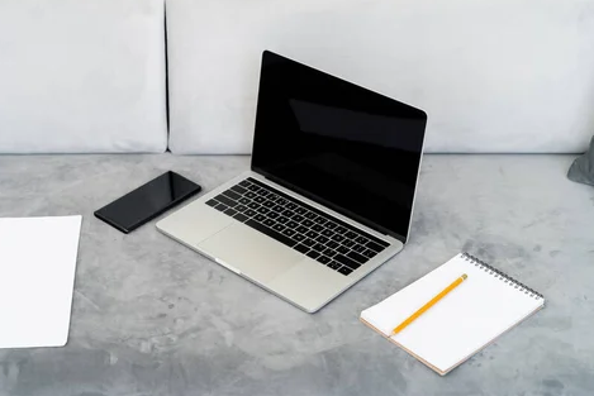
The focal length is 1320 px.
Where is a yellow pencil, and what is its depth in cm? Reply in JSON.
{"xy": [428, 304], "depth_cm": 177.6}
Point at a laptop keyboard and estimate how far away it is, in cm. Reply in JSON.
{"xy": [298, 225], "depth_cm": 192.5}
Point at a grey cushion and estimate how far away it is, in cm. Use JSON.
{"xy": [583, 167], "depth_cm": 203.2}
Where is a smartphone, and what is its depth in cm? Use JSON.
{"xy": [147, 201], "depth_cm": 198.4}
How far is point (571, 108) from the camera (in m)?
2.062
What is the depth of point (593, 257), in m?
1.865
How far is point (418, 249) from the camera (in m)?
1.887
